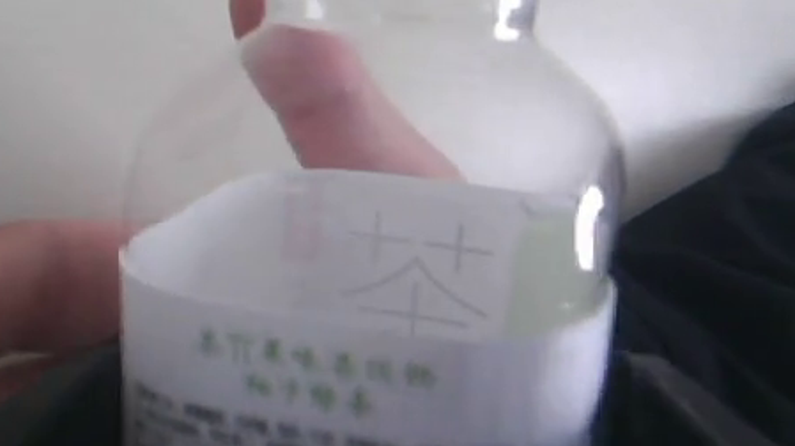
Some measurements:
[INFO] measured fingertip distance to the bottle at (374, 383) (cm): 3.1
